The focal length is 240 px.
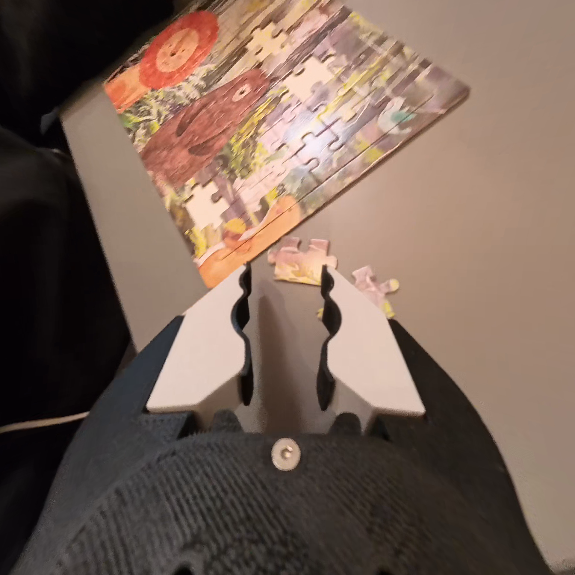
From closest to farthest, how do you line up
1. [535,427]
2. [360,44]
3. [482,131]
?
[535,427] < [482,131] < [360,44]

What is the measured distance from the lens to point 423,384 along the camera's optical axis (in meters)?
0.068

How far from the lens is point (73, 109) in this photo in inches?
11.50

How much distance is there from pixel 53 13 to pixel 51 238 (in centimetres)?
23.8

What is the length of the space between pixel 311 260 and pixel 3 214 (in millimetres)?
233

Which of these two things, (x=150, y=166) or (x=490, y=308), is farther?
(x=150, y=166)

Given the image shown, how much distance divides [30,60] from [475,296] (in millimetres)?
474

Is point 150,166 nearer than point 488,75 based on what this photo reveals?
No

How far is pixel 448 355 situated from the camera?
127 mm

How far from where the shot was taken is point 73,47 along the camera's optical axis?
0.263 m

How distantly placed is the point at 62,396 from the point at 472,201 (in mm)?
348

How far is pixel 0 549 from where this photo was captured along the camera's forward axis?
0.570ft

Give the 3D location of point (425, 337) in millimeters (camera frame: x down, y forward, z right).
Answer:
(27, 132, 76)

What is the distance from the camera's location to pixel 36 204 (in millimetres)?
199

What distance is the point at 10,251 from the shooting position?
0.604 feet

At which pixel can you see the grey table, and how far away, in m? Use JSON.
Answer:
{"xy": [466, 217], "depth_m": 0.138}

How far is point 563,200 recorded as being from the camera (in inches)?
4.95

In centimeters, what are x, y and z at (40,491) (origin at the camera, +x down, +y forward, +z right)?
(16.9, 19.9, -20.4)
